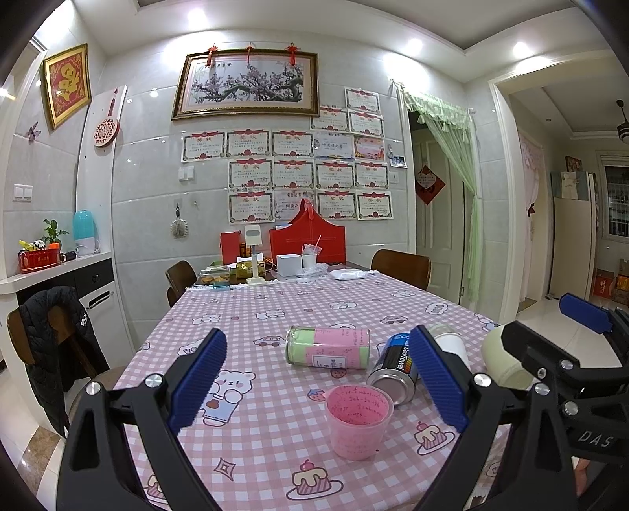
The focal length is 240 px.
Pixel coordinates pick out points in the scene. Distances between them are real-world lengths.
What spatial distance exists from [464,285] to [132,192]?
9.599 ft

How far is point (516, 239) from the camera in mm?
1618

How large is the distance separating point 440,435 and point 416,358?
0.706ft

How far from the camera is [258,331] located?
1.730 feet

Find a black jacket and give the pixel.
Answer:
(50, 338)

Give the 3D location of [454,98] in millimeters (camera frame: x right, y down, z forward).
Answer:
(1365, -1622, 1690)

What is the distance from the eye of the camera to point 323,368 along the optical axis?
1.259 feet

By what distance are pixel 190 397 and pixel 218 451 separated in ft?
0.711

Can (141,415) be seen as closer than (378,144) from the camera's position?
Yes

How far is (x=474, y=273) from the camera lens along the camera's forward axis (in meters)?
2.012

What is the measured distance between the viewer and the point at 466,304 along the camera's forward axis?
7.020 feet

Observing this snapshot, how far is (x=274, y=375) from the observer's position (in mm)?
361

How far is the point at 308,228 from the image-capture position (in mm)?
1286

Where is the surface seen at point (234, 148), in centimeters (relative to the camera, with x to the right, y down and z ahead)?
(-49.7, -69.2, 129.8)

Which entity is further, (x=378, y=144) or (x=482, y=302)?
(x=482, y=302)

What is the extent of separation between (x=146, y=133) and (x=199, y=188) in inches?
22.80

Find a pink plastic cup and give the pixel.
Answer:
[359, 421]

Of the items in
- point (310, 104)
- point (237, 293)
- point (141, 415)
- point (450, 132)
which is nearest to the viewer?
point (141, 415)

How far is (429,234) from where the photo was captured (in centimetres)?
238.2
